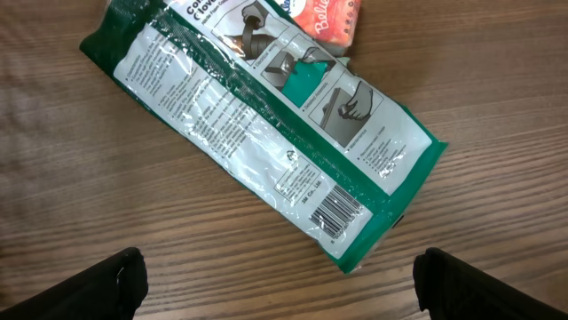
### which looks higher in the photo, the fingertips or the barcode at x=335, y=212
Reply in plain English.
The barcode at x=335, y=212 is higher in the photo.

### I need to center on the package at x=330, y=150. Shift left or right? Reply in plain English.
With respect to the fingers, the package at x=330, y=150 is located on the right.

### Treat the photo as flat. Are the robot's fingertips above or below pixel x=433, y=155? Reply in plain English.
The robot's fingertips appear below pixel x=433, y=155 in the photo.

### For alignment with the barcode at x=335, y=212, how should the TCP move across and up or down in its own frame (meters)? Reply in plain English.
The alignment correction needed for the barcode at x=335, y=212 in the gripper frame is 0.041 m right and 0.067 m down.

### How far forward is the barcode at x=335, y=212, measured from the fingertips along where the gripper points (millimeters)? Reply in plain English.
Moving straight along its axis, the tool tip reaches the level of the barcode at x=335, y=212 after 119 mm.

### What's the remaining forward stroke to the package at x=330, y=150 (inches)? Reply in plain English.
The forward offset of the package at x=330, y=150 from the gripper's fingertips along the approach axis is 5.3 in.

